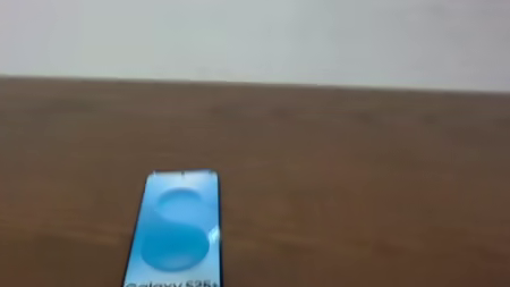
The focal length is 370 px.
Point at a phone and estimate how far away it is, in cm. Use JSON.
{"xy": [172, 276], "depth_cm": 27.8}
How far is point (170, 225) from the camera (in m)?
0.321
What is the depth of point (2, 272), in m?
0.288
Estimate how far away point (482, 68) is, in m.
0.556
